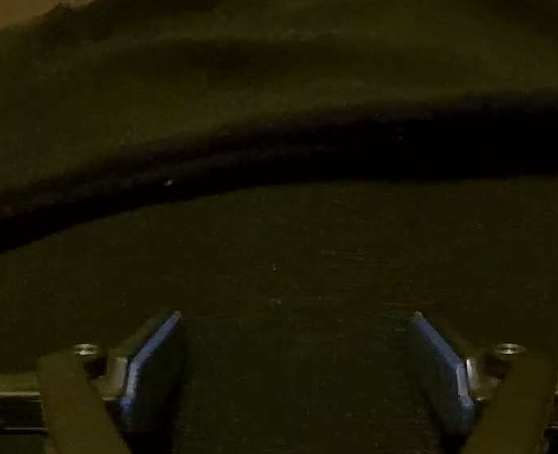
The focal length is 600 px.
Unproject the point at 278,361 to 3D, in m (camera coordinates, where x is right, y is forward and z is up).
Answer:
(0.000, 0.142, -0.032)

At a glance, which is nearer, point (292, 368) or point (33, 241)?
point (292, 368)

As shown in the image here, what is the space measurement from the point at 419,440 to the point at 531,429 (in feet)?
0.139

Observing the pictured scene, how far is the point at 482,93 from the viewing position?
7.52 inches

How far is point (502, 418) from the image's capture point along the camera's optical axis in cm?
7.3

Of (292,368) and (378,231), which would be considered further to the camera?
(378,231)

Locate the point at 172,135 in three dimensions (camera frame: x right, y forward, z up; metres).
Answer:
(-0.036, 0.199, 0.031)

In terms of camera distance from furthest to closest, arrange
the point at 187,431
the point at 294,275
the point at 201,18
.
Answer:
1. the point at 201,18
2. the point at 294,275
3. the point at 187,431

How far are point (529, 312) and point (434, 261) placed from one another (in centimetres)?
3.1

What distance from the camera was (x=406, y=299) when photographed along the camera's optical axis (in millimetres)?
151

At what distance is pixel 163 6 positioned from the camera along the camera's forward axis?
0.372m

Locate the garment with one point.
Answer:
(287, 87)

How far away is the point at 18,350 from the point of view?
0.472 feet

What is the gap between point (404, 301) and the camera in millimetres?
150

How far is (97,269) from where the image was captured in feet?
0.590

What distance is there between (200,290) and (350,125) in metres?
0.074

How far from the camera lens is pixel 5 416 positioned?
0.086 meters

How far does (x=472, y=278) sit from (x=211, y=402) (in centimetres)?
7.4
